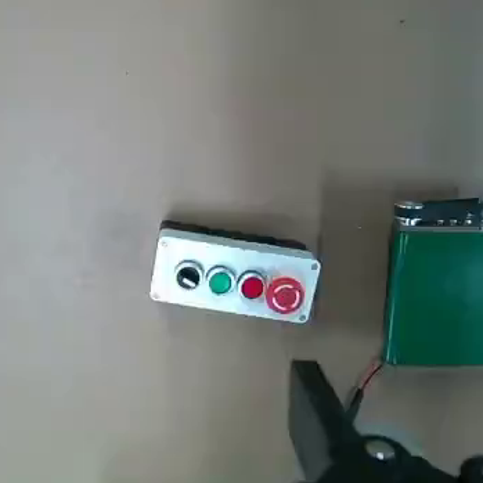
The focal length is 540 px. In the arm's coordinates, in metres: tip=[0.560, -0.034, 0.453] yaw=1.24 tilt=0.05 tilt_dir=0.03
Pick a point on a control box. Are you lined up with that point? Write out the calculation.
Control box: at (234, 278)
Spot straight below the gripper: (156, 170)
Error right in the image ≈ 0.080 m
Error up in the image ≈ -0.105 m
Image right, in the arm's axes = (cos(yaw), sin(yaw)) = (cos(1.24), sin(1.24)) = (0.325, 0.946)
Image up, in the arm's axes = (-sin(yaw), cos(yaw)) = (-0.946, 0.325)
Move = error right × image right + error up × image up = 0.080 × (0.325, 0.946) + (-0.105) × (-0.946, 0.325) = (0.125, 0.042) m
Target = tip + move = (0.560, -0.034) + (0.125, 0.042) = (0.685, 0.008) m
Distance to move = √(0.125² + 0.042²) = 0.132 m
Lined up (within 0.02 m)? 0.132 ≥ 0.02, so no
